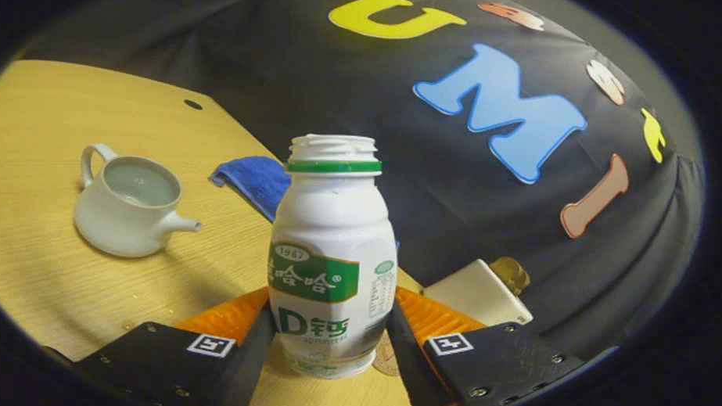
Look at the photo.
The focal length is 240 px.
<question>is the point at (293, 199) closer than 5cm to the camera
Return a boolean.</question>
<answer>False</answer>
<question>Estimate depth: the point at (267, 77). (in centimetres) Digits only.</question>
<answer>47.0</answer>
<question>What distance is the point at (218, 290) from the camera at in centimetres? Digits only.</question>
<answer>15.4</answer>
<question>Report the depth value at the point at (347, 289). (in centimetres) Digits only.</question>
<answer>8.7</answer>
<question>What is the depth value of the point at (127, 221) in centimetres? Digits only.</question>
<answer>8.6</answer>
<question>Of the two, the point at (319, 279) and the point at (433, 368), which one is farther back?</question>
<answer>point at (319, 279)</answer>
